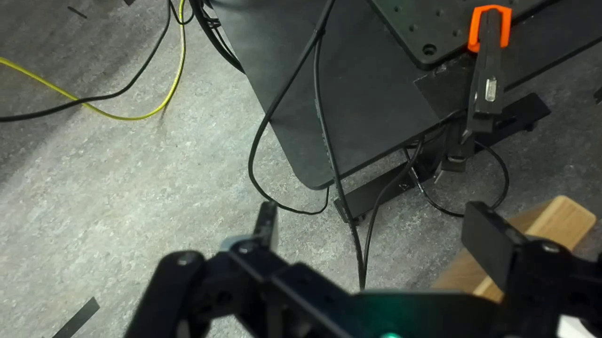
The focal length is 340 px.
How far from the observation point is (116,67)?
4.829ft

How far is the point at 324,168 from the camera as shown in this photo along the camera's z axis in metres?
0.300

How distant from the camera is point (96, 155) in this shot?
4.483ft

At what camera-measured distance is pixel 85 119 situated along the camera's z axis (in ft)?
4.730

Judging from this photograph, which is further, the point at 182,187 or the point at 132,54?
the point at 132,54

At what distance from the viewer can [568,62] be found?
3.186 feet

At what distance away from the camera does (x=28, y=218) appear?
1.354 m

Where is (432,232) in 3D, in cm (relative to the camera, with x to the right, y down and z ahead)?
(35.9, 17.4, 94.8)

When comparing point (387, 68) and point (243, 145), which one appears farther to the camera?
point (243, 145)

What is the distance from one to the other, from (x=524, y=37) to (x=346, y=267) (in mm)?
804

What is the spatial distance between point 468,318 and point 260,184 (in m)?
1.064

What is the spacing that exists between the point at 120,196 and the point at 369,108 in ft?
4.020

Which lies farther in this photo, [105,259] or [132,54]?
[132,54]

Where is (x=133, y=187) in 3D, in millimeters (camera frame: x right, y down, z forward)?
(-622, 67, 1271)

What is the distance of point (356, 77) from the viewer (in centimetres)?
31.4

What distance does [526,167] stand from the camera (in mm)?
930

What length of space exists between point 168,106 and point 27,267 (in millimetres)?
791

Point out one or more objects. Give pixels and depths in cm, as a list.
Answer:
- clamp (488, 71): 24.5 cm
